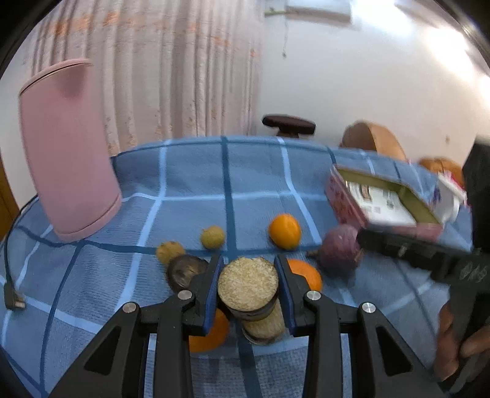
Query: In this photo, with respect to the pink kettle, does the small orange at (284, 230) appear left or right?
Result: Right
Query: Is the small orange at (284, 230) narrow enough for gripper fingers that max out at 2 inches?
Result: Yes
Query: Vertically in the frame, which direction is the orange oval fruit at (216, 336) from the small orange at (284, 230): down or up?
Result: Down
Query: To get to the orange oval fruit at (216, 336), which way along the depth axis does the pink kettle move, closer to the camera or farther from it?
Result: Closer
Query: For the orange oval fruit at (216, 336) to end up at the pink kettle, does it shift right or left?
Result: Left
Query: Moving the orange oval fruit at (216, 336) toward the pink kettle: up or down, as seen in the picture?
Result: Up
